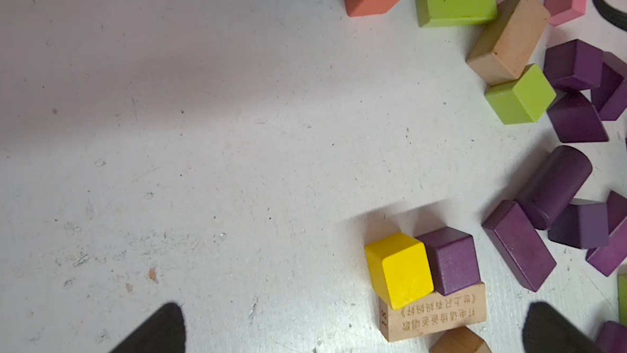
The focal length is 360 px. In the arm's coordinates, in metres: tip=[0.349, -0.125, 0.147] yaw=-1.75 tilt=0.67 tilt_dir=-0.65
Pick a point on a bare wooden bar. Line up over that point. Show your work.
Bare wooden bar: pixel (433, 313)
Going straight down, the gripper lands at: (280, 237)
Gap right in the picture: about 0.097 m
Gap up in the picture: about -0.048 m
Picture right, in the arm's axes = (cos(yaw), sin(yaw)) = (cos(-1.75), sin(-1.75)) = (-0.178, -0.984)
Picture up, in the arm's axes = (-sin(yaw), cos(yaw)) = (0.984, -0.178)
Move = gap right * picture right + gap up * picture up = 0.097 * (-0.178, -0.984) + (-0.048) * (0.984, -0.178) = (-0.064, -0.087) m
Target = tip + move = (0.349, -0.125) + (-0.064, -0.087) = (0.285, -0.212) m
Length of the move = sqrt((-0.064)^2 + (-0.087)^2) = 0.108 m
Lined up before moving (within 0.02 m)? 0.108 >= 0.02, so no
